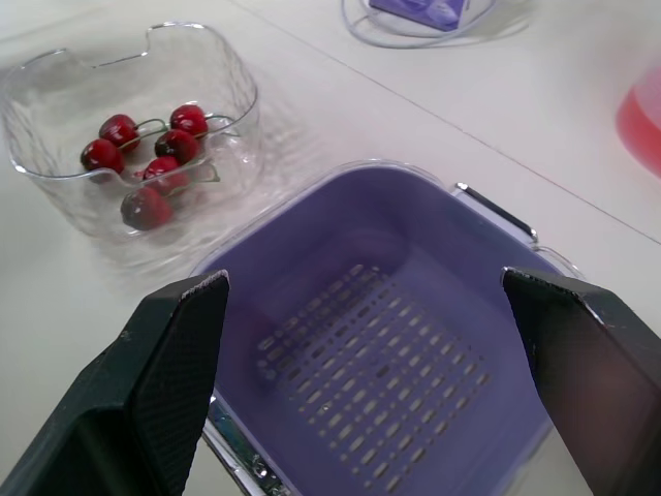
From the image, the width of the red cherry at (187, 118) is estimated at 28 millimeters.
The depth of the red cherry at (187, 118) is 328 millimeters.
